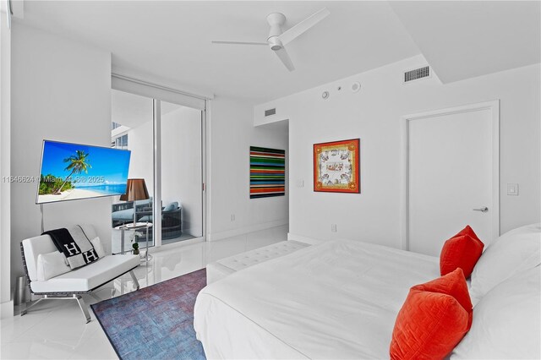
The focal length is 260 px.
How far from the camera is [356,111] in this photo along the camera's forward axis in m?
4.08

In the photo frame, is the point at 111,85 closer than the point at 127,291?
No

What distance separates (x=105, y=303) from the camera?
2539mm

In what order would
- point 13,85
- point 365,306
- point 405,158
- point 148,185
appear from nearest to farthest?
point 365,306 < point 13,85 < point 405,158 < point 148,185

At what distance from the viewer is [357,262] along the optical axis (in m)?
2.04

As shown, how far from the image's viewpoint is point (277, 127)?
6031mm

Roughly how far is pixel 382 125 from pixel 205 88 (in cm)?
306

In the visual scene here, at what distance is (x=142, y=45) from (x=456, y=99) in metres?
3.87

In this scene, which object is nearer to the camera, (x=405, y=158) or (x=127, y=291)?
(x=127, y=291)

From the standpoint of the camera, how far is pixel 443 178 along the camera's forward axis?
330 centimetres

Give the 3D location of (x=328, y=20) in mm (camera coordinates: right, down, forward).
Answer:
(598, -1645, 2662)

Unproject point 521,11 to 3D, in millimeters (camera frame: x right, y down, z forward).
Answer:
(1667, -1118, 1709)

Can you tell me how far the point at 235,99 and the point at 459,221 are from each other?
4.36m

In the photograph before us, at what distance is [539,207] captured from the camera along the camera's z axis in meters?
2.64

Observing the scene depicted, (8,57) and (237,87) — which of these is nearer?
(8,57)

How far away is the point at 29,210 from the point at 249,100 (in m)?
4.01

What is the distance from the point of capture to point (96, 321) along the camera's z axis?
2254 millimetres

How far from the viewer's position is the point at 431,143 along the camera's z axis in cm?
339

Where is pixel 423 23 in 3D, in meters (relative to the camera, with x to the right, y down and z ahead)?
(1.10, -1.13, 1.86)

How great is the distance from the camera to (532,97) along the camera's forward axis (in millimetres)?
2664

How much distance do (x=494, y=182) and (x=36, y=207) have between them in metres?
5.03

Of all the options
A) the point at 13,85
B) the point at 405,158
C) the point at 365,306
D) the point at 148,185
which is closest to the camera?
the point at 365,306

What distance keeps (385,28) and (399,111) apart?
1.21 meters
